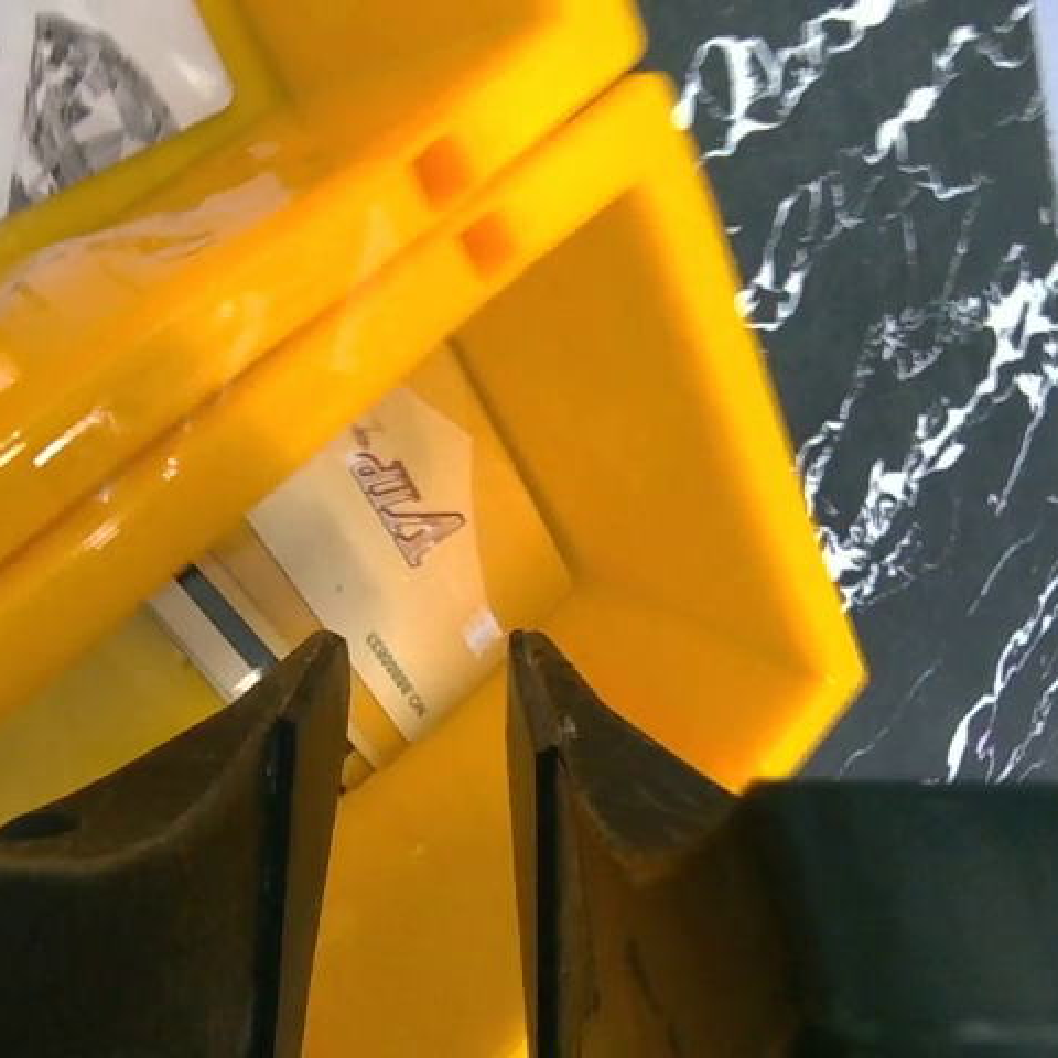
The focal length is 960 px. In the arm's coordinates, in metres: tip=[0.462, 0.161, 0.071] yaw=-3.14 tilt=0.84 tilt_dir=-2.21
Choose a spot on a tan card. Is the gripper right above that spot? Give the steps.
Tan card: at (384, 563)
Going straight down, the gripper lands at: (299, 587)
Error right in the picture ≈ 0.019 m
Error up in the picture ≈ 0.002 m
Picture right, in the arm's axes = (cos(yaw), sin(yaw)) = (cos(-3.14), sin(-3.14)) = (-1.000, -0.002)
Picture up, in the arm's axes = (-sin(yaw), cos(yaw)) = (0.002, -1.000)
Move = error right × picture right + error up × picture up = 0.019 × (-1.000, -0.002) + 0.002 × (0.002, -1.000) = (-0.019, -0.002) m
Goal = tip + move = (0.462, 0.161) + (-0.019, -0.002) = (0.443, 0.159) m
Distance to move = √((-0.019)² + (-0.002)²) = 0.019 m
Lined up (within 0.02 m)? 0.019 < 0.02, so yes
